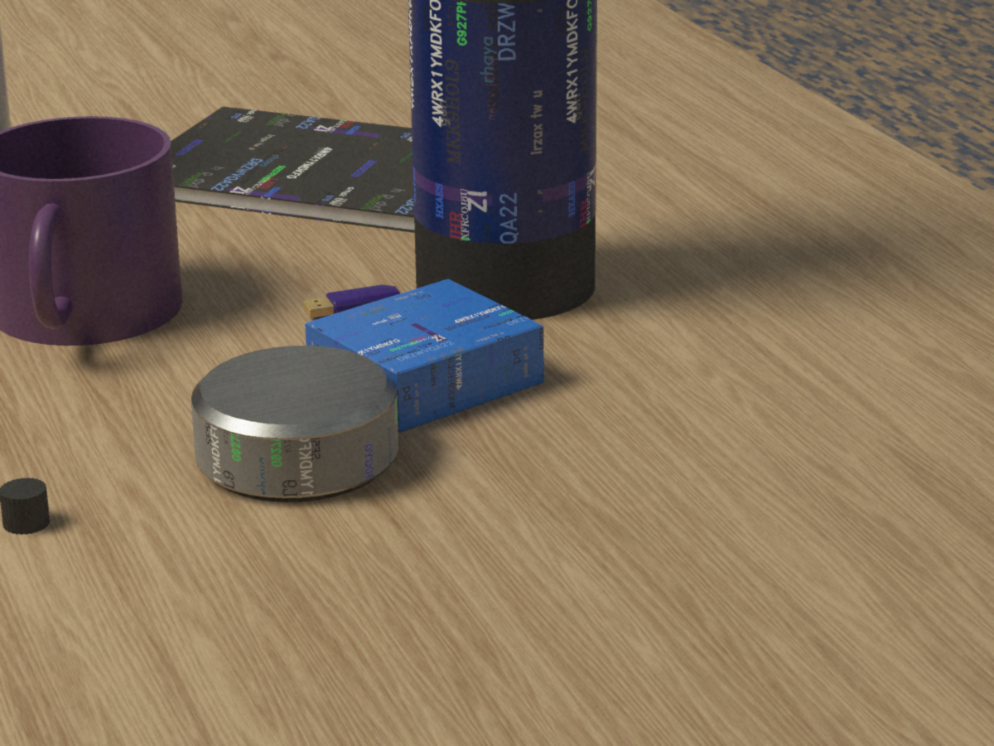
Is the breadth of the can at x=295, y=423 smaller than 0.061 m? Write 1 for yes and 0 for no. -> 0
Figure out whether the can at x=295, y=423 or the book at x=297, y=167 is nearer the camera. Reply in plain English. -> Going with the can.
Range to the cap at x=24, y=506? A rough figure will do. Reply in plain English. -> Maybe 0.93 m.
